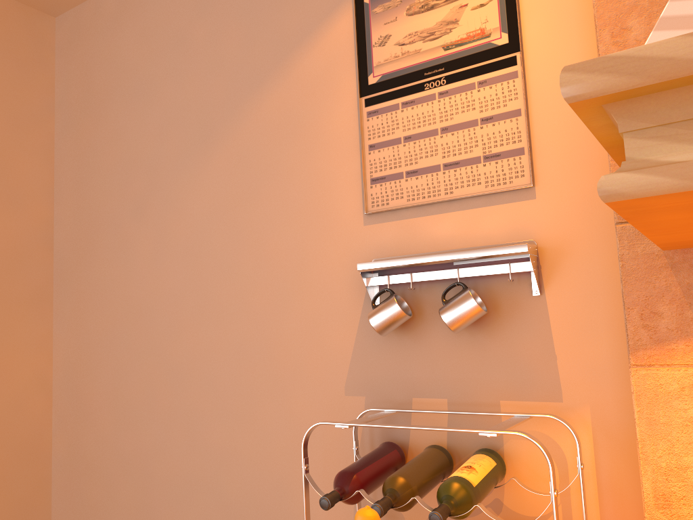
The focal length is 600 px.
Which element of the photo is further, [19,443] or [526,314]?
[19,443]

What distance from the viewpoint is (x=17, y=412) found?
2.06 m

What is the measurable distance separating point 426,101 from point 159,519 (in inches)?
57.0

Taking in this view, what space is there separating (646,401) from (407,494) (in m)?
0.46

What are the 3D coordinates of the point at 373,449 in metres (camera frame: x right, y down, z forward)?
(0.07, 0.45, 1.44)

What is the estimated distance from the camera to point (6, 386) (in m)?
2.04

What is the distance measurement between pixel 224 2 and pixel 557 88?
1.08 m

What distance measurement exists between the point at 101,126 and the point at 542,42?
1.54m

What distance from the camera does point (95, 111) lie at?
2.15m

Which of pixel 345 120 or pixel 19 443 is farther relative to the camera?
pixel 19 443

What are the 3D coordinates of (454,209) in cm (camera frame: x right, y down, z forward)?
(25, -12, 137)

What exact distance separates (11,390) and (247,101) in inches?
50.7

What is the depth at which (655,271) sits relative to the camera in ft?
3.30

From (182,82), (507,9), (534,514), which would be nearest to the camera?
(534,514)

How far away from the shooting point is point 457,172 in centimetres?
137

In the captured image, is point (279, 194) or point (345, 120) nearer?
point (345, 120)

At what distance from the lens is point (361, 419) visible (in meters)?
1.25

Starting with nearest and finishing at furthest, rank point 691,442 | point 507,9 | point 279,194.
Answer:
point 691,442
point 507,9
point 279,194

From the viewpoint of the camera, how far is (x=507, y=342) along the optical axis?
1283 millimetres

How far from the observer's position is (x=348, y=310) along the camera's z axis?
4.95 ft

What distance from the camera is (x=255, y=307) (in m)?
1.68

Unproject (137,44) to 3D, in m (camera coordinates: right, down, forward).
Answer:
(-0.71, -0.74, 2.05)

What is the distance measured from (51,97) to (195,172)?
0.87 m
